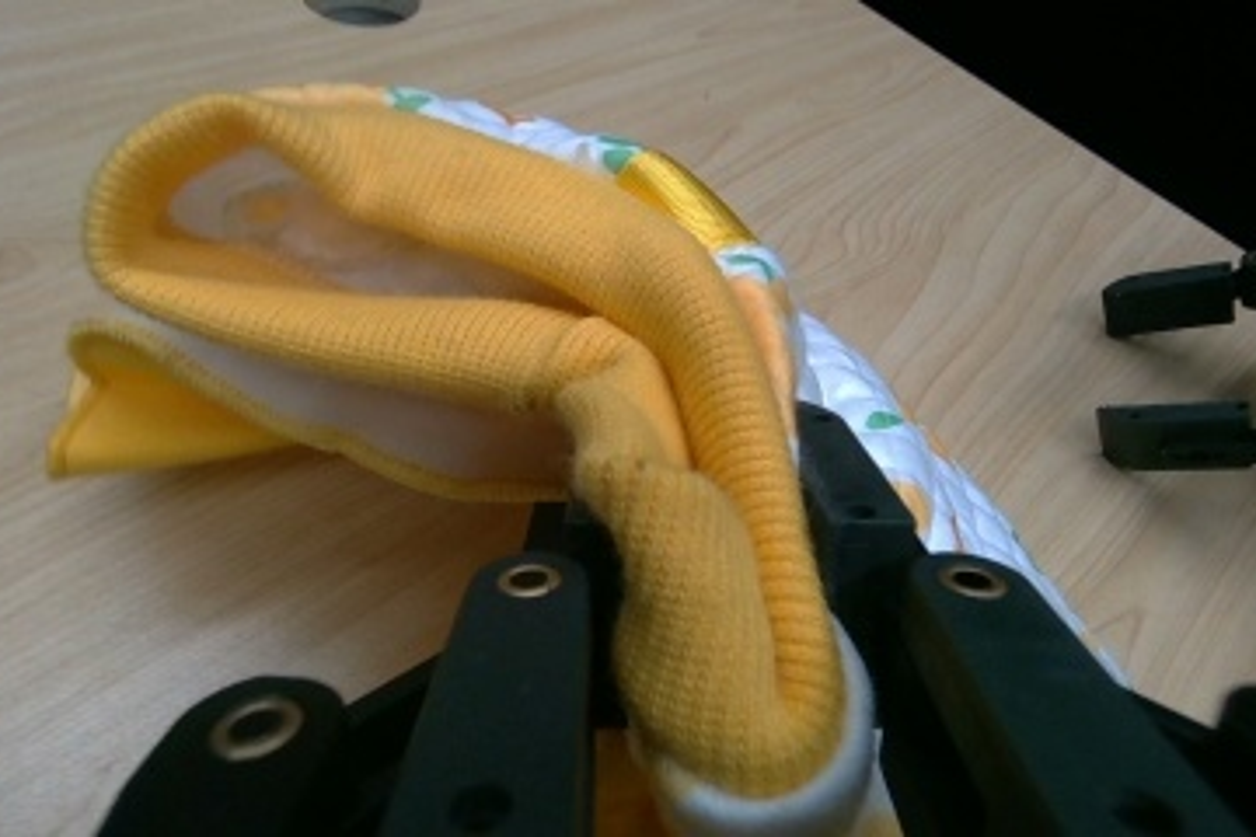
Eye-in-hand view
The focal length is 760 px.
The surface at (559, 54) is 0cm above the table.
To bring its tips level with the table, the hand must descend 9cm.
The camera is 18cm above the table.
